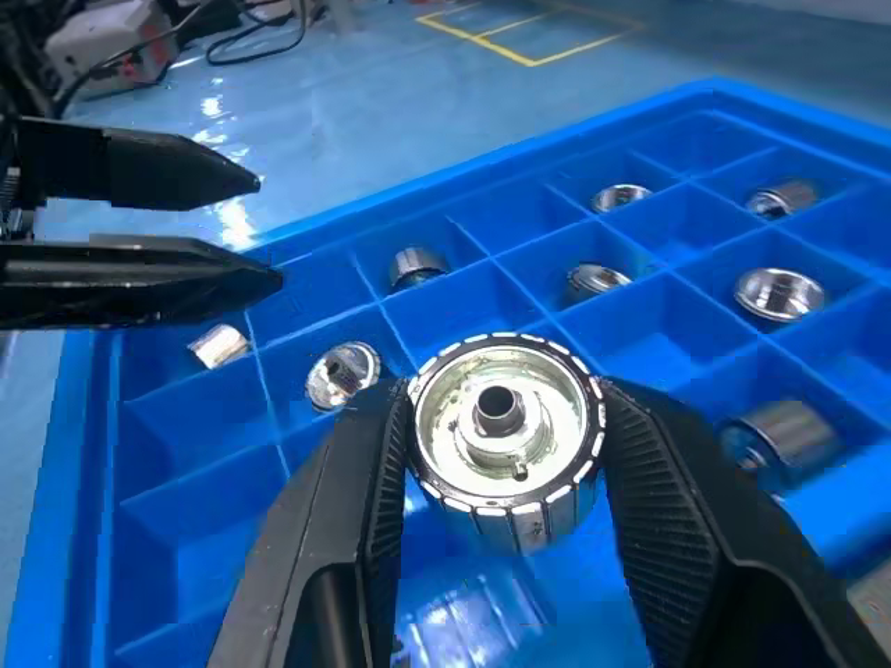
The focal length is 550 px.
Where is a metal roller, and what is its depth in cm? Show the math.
Location: (508, 404)
Opposite edges: (507, 333), (507, 549)
Span in pixels = 549 - 333 = 216 px
True span ≈ 3.9 cm
Distance from the camera = focal length · true span / span in pixels = 550 · 3.9 / 216 = 9.9 cm
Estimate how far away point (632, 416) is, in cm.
8.4
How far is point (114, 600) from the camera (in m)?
0.15
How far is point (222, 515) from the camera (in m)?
0.19
